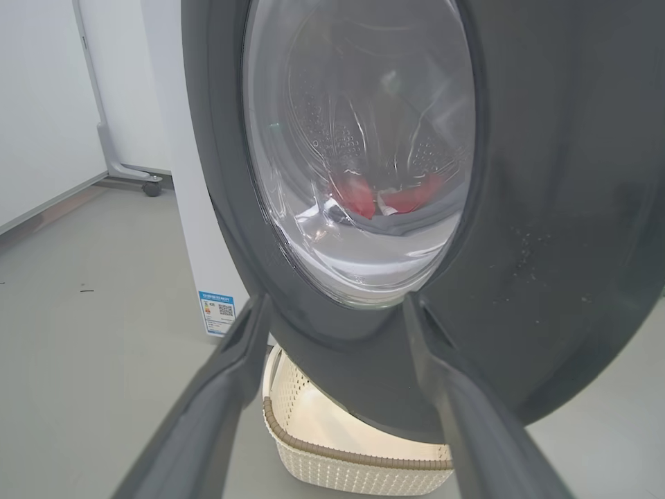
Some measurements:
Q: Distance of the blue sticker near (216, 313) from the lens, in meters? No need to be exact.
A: About 0.58 m from the camera.
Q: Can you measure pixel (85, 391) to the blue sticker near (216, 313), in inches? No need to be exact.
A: Approximately 9 in.
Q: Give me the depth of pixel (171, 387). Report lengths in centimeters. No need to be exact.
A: Roughly 53 cm from the viewpoint.
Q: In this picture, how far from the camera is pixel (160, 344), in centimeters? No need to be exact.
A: Looks like 59 cm.
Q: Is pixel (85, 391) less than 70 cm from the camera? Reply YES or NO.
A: YES
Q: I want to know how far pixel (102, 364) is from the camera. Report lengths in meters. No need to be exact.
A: Close to 0.53 m.
